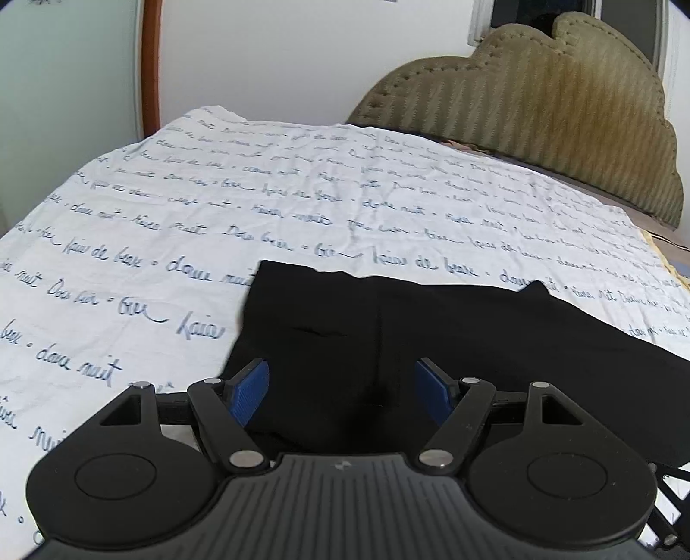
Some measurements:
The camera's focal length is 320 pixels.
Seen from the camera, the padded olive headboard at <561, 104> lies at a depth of 0.879 m.
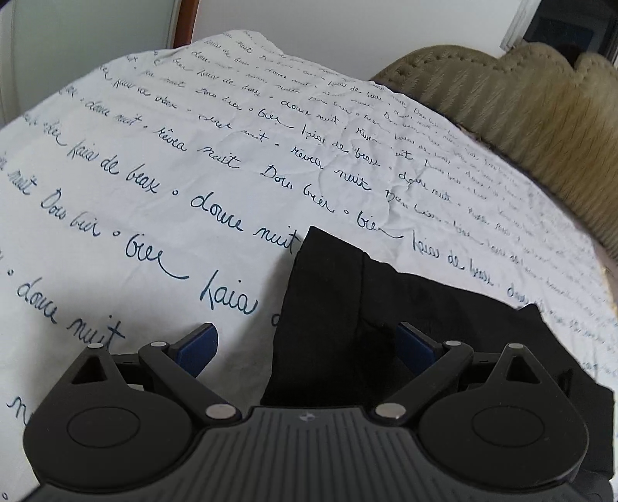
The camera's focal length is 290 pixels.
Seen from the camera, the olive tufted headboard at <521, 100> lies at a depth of 0.740 m.
